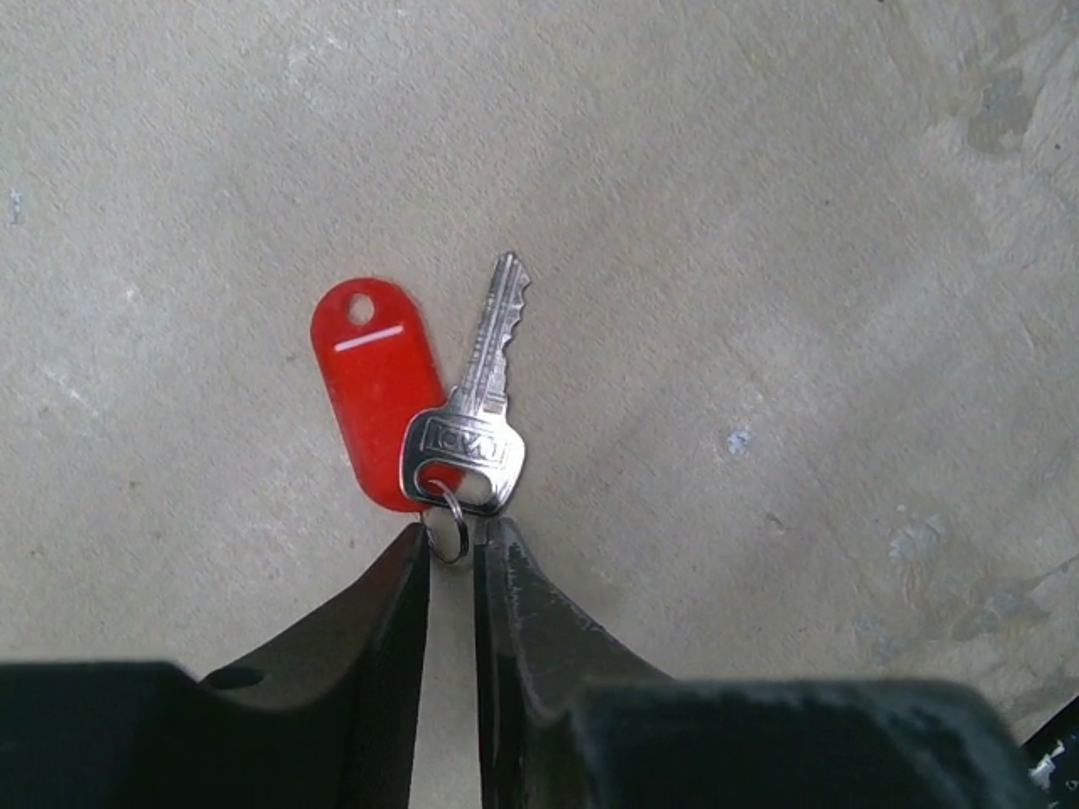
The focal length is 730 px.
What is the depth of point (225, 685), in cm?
7.3
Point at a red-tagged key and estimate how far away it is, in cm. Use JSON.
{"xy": [366, 329], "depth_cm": 14.4}
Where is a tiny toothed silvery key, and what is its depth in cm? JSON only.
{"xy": [461, 437], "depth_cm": 14.8}
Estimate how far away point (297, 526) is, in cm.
15.4
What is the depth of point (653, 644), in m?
0.157
